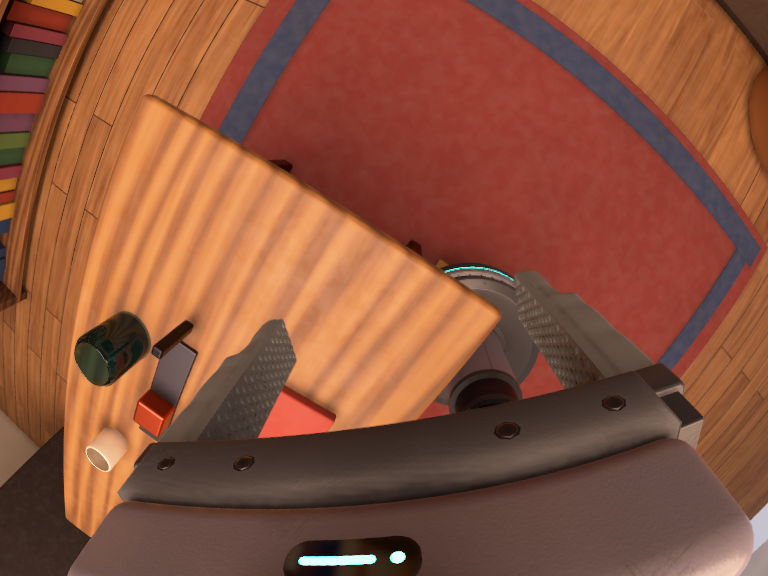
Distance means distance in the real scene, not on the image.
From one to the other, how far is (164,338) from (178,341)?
28 mm

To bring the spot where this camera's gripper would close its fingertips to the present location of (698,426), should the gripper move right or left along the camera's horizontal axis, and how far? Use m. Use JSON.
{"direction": "right", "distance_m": 0.058}

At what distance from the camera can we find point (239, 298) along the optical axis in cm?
54.5

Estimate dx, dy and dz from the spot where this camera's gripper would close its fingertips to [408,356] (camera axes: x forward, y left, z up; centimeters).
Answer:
(36.9, -2.7, -8.2)

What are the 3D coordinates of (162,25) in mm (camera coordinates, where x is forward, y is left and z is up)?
(1050, 800, 948)

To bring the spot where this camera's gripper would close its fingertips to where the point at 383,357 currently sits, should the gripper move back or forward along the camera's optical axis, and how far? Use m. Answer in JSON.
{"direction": "forward", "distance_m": 0.373}

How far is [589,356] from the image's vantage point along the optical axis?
0.097 m

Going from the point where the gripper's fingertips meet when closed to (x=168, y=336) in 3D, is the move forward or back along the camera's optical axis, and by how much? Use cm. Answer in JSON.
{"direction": "forward", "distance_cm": 31.2}

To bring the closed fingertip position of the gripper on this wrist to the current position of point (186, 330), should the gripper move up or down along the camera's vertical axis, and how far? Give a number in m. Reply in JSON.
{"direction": "down", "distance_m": 0.048}

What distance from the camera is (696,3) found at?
86.7 centimetres

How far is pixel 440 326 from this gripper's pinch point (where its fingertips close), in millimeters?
360

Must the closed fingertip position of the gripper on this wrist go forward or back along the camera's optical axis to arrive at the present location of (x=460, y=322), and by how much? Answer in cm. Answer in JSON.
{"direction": "forward", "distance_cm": 34.8}

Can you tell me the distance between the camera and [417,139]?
112.9 cm

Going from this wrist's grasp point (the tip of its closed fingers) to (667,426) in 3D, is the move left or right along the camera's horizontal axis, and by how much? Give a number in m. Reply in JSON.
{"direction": "right", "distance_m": 0.039}

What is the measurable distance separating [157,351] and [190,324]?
8.8 centimetres

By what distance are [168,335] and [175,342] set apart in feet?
0.046

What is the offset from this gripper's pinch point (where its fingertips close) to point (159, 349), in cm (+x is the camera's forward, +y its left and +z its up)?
(28.2, 30.8, -6.7)

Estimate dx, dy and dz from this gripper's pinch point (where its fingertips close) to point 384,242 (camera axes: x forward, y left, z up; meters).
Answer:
(0.321, 0.007, 0.073)

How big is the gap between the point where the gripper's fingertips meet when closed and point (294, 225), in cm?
35.8

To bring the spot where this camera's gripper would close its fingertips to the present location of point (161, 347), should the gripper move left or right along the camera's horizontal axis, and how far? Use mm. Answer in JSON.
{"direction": "left", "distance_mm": 307}
